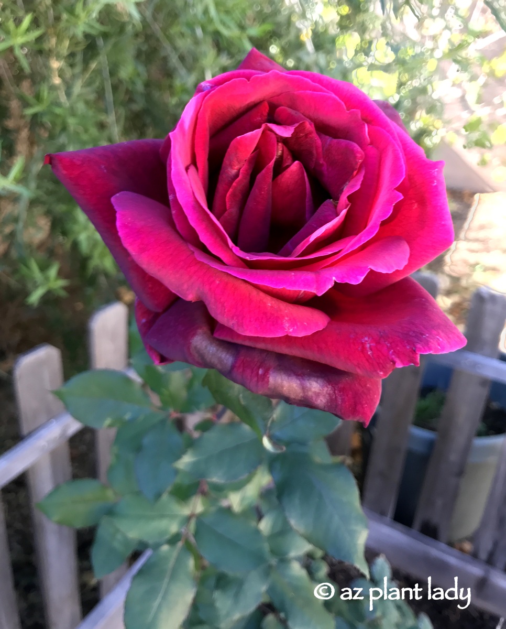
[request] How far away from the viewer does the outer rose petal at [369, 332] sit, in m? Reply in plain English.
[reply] Along the camera's viewing axis, the outer rose petal at [369, 332] is 0.153 m out.
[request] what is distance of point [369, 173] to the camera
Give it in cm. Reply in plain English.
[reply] In camera coordinates, point [369, 173] has a depth of 16.3 cm.
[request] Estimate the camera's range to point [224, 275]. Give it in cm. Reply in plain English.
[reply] Point [224, 275] lies at roughly 14.9 cm from the camera.
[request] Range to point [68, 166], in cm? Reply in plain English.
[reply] From the lens, point [68, 166] is about 16.8 cm away.
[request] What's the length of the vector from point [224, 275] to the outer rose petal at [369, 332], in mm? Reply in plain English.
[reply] Taking depth into account, point [224, 275] and the outer rose petal at [369, 332] are 42 mm apart.
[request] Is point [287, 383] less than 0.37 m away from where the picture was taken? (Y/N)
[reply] Y
